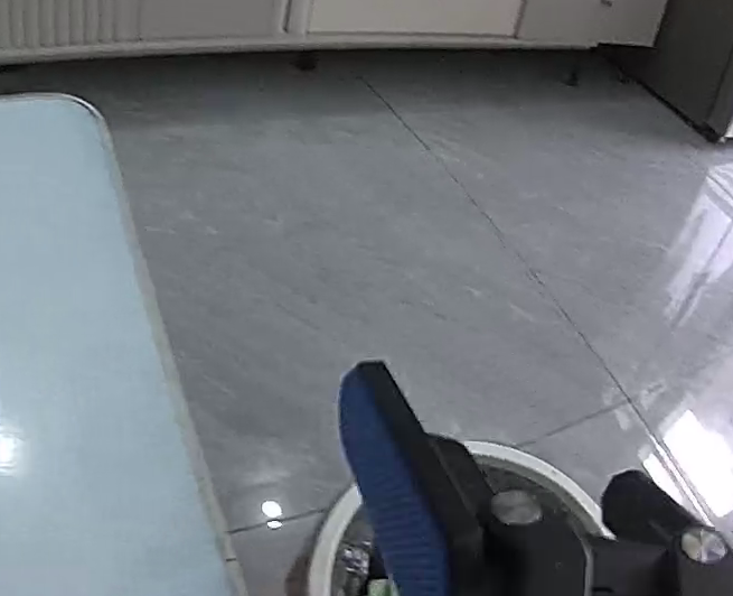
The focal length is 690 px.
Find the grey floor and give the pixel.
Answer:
(402,245)

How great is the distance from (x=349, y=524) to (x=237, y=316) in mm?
507

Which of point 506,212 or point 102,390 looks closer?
point 102,390

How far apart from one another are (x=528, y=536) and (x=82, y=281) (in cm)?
25.5

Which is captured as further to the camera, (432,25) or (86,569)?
(432,25)

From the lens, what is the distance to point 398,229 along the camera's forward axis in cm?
114.5

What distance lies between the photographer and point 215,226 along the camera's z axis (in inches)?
40.75

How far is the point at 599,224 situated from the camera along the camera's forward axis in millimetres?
1312

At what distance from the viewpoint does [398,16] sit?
1372 mm

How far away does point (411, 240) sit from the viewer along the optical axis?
113.2 cm

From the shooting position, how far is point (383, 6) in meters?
1.338

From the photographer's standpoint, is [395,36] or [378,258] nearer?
[378,258]

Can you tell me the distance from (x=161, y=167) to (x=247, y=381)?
45.9cm

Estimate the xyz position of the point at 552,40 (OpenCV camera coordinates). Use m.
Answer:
(0.499, -0.614, 1.616)

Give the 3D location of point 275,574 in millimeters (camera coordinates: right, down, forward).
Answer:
(-78, 289, 676)

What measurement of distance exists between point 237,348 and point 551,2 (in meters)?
1.180

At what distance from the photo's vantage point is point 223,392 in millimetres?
823

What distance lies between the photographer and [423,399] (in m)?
0.899

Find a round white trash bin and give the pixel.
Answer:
(319, 570)
